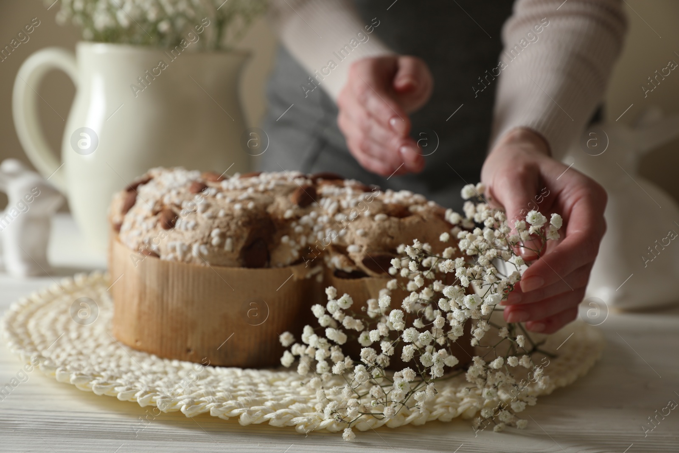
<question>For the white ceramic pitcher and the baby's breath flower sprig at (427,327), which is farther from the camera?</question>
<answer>That would be the white ceramic pitcher.</answer>
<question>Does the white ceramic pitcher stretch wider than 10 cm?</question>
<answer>yes</answer>
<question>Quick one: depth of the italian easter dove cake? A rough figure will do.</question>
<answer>Approximately 57 cm.</answer>
